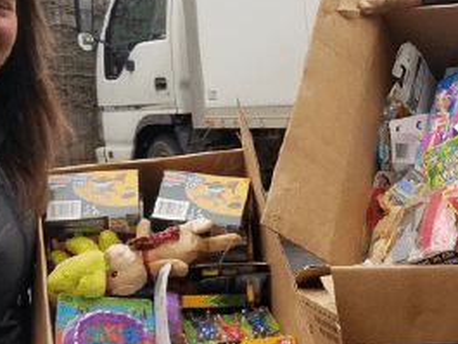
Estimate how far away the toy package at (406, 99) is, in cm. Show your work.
Endpoints: (410, 42), (384, 171)
True size ~ 36.0 cm
Size in the image = sqrt((410 - 384)**2 + (171 - 42)**2) = 132 px
Focal length ~ 1050 px
Depth = focal length * true size / size in the image = 1050 * 36.0 / 132 = 286.4 cm
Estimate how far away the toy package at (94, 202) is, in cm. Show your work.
Endpoints: (47, 201), (142, 201)
True size ~ 23.2 cm
Size in the image = 142 - 47 = 95 px
Depth = focal length * true size / size in the image = 1050 * 23.2 / 95 = 256.4 cm
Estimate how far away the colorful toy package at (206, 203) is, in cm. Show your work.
Endpoints: (157, 195), (246, 206)
True size ~ 22.7 cm
Size in the image = sqrt((246 - 157)**2 + (206 - 195)**2) = 90 px
Depth = focal length * true size / size in the image = 1050 * 22.7 / 90 = 264.8 cm
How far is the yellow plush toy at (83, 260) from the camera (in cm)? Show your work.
Endpoints: (114, 232), (52, 299)
True size ~ 20.0 cm
Size in the image = sqrt((114 - 52)**2 + (299 - 232)**2) = 91 px
Depth = focal length * true size / size in the image = 1050 * 20.0 / 91 = 230.8 cm
